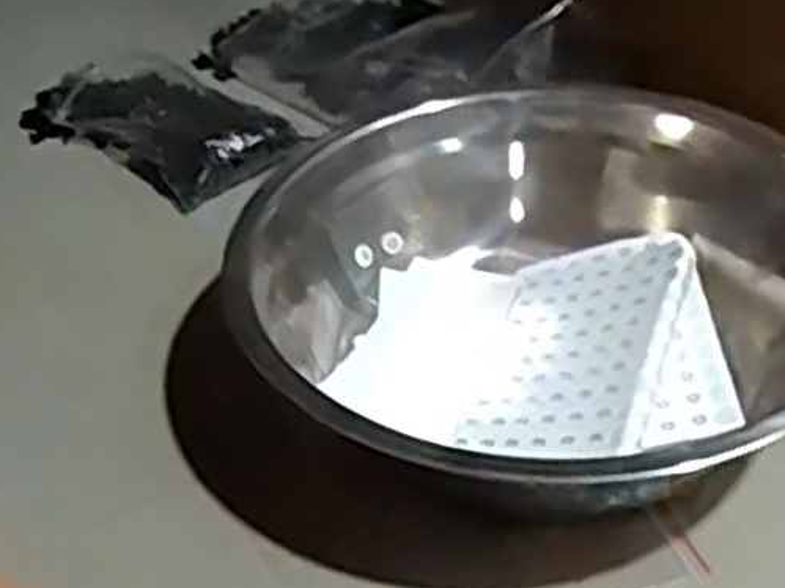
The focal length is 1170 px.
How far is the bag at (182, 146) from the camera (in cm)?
67.2
